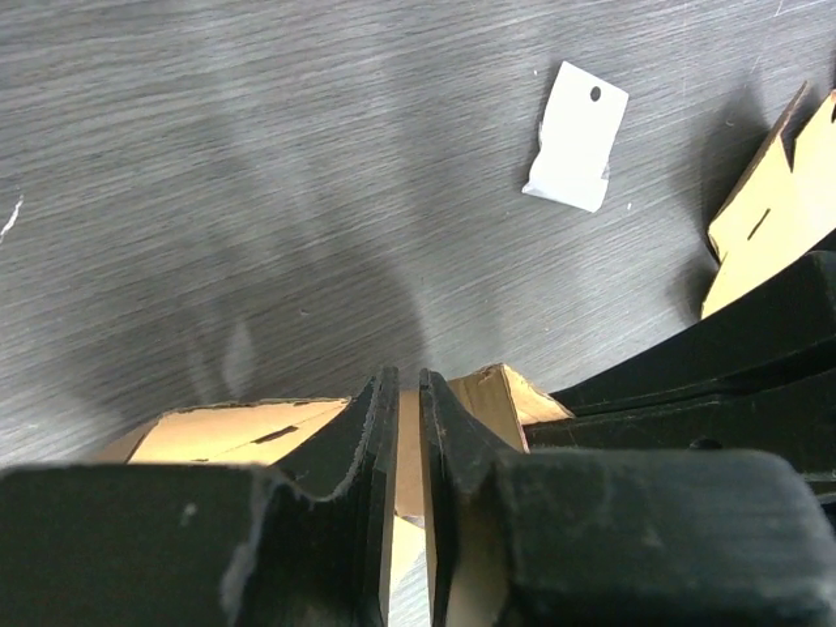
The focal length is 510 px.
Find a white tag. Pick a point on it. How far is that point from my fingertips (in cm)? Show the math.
Where the fingertips would meet: pixel (407, 379), depth ≈ 14.9 cm
White tag: pixel (584, 107), depth ≈ 27.0 cm
Forward = object depth - fingertip depth = 27.0 - 14.9 = 12.1 cm
Right of the fingertips ≈ 9.1 cm
Down from the fingertips ≈ -12.9 cm
Distance = √(forward² + right² + down²) = √(12.1² + 9.1² + (-12.9)²) = 19.9 cm
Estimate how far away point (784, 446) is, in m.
0.116
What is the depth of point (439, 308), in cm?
27.5
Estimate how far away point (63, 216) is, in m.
0.184
